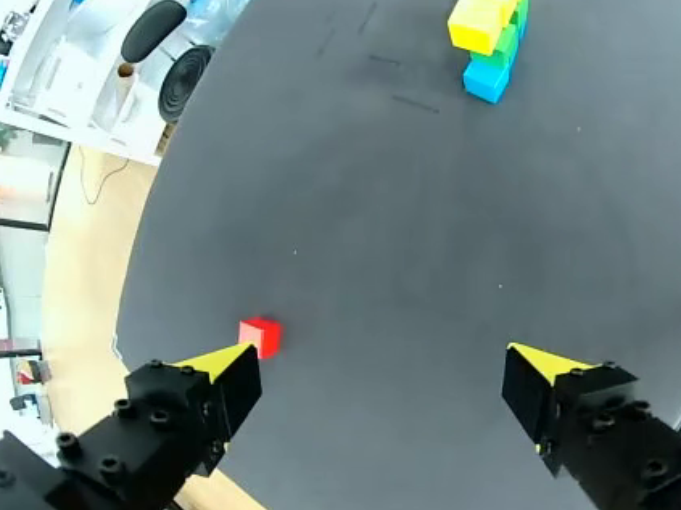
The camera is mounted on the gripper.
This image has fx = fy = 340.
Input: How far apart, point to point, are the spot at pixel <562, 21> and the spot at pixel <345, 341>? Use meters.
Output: 0.377 meters
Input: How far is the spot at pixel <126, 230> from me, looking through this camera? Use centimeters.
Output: 167.6 centimeters
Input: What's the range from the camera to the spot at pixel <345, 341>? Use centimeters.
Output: 30.2 centimeters
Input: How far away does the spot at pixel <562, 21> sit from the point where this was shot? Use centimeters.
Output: 21.6 centimeters
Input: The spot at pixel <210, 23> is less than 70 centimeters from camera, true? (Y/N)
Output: N
